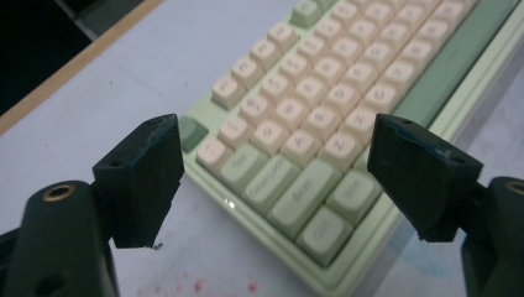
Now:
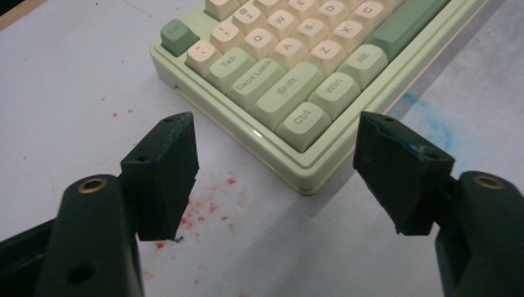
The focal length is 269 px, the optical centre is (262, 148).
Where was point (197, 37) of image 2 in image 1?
[206, 130]
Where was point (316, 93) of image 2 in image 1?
[335, 198]
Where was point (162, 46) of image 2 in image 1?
hidden
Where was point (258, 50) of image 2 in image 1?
[269, 144]
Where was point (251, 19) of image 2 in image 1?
[259, 110]
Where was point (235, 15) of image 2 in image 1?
[242, 106]
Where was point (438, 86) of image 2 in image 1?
hidden
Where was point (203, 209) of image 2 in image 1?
out of view
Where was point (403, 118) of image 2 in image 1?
hidden
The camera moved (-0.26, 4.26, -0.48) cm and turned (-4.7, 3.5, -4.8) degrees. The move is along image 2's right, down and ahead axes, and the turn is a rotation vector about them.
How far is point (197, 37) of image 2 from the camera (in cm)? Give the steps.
In image 1: (206, 130)
Lens distortion: small
With the camera's turn undone = (206, 130) rotated by (4.7, -3.5, 4.8) degrees = (191, 102)
Shift in y = 102 - 37 = 65 px
Pixels from centre = 102 - 148 = -46 px
Depth = (focal length * move down - pixels from centre * move ahead) / shift = (269 * 4.26 - (-46) * (-0.48)) / 65 = (1145.94 - 22.08) / 65 = 1123.86 / 65 = 17.3 cm
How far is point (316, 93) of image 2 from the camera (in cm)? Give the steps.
In image 1: (335, 198)
Lens distortion: small
With the camera's turn undone = (335, 198) rotated by (4.7, -3.5, 4.8) degrees = (313, 180)
Shift in y = 180 - 93 = 87 px
Pixels from centre = 180 - 148 = 32 px
Depth = (focal length * move down - pixels from centre * move ahead) / shift = (269 * 4.26 - 32 * (-0.48)) / 87 = (1145.94 - (-15.36)) / 87 = 1161.3 / 87 = 13.3 cm
